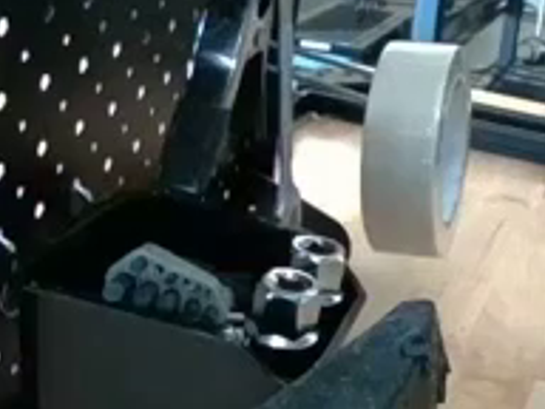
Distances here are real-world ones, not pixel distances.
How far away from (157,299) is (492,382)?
0.21 m

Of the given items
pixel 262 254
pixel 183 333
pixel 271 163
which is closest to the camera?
pixel 183 333

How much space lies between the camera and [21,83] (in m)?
0.30

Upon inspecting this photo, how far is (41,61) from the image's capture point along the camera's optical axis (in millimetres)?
312

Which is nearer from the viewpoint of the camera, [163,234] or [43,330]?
[43,330]

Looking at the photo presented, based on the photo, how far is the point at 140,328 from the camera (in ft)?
1.03

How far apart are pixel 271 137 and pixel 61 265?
0.13 meters

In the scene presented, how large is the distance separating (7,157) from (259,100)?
0.14 meters

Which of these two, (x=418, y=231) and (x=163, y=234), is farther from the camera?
(x=418, y=231)

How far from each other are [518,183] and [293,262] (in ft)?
1.29

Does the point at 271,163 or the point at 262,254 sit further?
the point at 271,163

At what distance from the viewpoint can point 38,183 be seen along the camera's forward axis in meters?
0.33

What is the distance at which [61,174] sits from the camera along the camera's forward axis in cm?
34.0

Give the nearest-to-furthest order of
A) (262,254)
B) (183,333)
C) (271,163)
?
(183,333) < (262,254) < (271,163)

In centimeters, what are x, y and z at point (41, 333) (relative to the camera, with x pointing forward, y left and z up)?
(32.8, 7.3, -4.2)

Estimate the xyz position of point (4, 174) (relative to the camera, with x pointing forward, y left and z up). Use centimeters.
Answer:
(30.4, 7.8, 0.9)

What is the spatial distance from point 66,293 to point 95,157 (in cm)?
6.3

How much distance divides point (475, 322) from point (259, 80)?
0.671 ft

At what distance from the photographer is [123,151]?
386 millimetres

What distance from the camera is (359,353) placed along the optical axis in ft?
0.29

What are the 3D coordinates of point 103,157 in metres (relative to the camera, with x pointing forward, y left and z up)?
(0.370, 0.061, 0.018)

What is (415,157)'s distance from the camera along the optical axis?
0.44m

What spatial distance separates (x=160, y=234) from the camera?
394 millimetres
